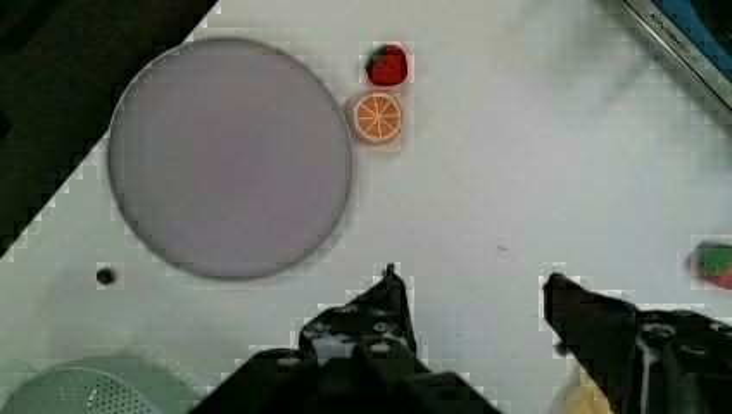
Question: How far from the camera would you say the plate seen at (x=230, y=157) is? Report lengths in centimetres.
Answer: Roughly 50.9 centimetres.

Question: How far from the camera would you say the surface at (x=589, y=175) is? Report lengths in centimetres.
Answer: Roughly 53.8 centimetres.

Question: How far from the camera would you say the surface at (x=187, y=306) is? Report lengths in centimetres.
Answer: Roughly 52.9 centimetres.

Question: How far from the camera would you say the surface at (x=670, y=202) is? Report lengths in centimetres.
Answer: Roughly 53.9 centimetres.

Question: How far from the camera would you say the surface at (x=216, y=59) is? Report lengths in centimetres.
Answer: Roughly 50.1 centimetres.

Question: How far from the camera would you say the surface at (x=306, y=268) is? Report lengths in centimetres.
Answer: Roughly 52.9 centimetres.

